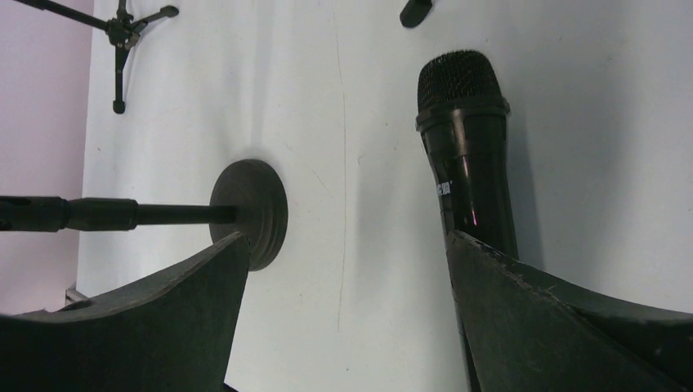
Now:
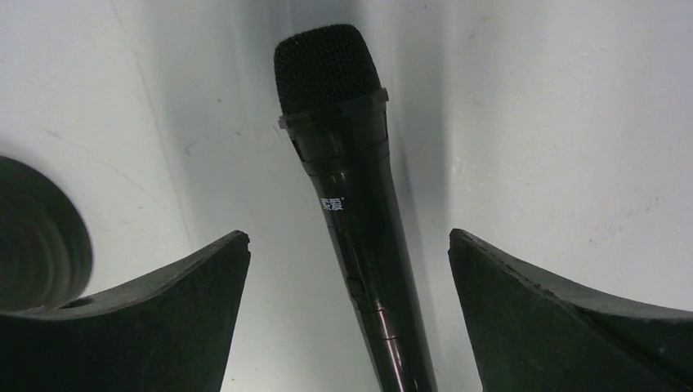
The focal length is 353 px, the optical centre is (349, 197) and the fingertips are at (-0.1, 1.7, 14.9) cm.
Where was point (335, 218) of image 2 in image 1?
[446, 202]
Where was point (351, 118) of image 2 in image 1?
[463, 112]
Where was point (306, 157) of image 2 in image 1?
[429, 149]
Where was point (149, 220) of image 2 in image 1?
[324, 211]
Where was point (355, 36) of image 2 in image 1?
[478, 58]
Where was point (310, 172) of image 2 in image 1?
[431, 163]
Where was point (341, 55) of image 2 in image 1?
[462, 70]
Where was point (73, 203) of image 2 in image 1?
[286, 195]
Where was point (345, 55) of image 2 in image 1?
[466, 70]
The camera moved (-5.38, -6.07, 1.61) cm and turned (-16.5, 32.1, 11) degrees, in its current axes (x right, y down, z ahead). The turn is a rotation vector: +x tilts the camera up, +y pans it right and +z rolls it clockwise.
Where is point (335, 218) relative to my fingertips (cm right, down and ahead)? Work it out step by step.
Match in image 1: (446, 202)
Lens distortion: small
With the camera's turn undone = (446, 202) rotated by (16.5, -32.1, -11) degrees = (231, 96)
Disparity in y = 96 - 218 = -122 px
Pixels from centre = 96 - 197 = -101 px
Depth = (focal length * move down - pixels from centre * move ahead) / disparity = (353 * (-6.07) - (-101) * 1.61) / (-122) = (-2142.71 - (-162.61)) / (-122) = -1980.1 / (-122) = 16.2 cm
Right of the camera = (x - centre x) * depth / focal length = (335 - 349) * 16.2 / 353 = -0.6 cm
Down from the camera = (y - centre y) * depth / focal length = (218 - 197) * 16.2 / 353 = 1.0 cm
From the fingertips = (right, down, depth) - fingertips = (-0.6, 1.0, 16.2) - (-0.1, 1.7, 14.9) = (-0.5, -0.7, 1.3) cm
Between the fingers? maybe
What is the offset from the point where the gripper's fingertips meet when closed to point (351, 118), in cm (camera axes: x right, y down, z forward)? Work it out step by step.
Match in image 1: (463, 112)
Lens distortion: small
With the camera's turn undone = (463, 112) rotated by (16.5, -32.1, -11) degrees = (229, -11)
Disparity in y = -11 - 118 = -129 px
Pixels from centre = -11 - 197 = -208 px
Depth = (focal length * move down - pixels from centre * move ahead) / disparity = (353 * (-6.07) - (-208) * 1.61) / (-129) = (-2142.71 - (-334.88)) / (-129) = -1807.83 / (-129) = 14.0 cm
Right of the camera = (x - centre x) * depth / focal length = (351 - 349) * 14.0 / 353 = 0.1 cm
Down from the camera = (y - centre y) * depth / focal length = (118 - 197) * 14.0 / 353 = -3.1 cm
From the fingertips = (right, down, depth) - fingertips = (0.1, -3.1, 14.0) - (-0.1, 1.7, 14.9) = (0.2, -4.8, -0.9) cm
Between the fingers? no
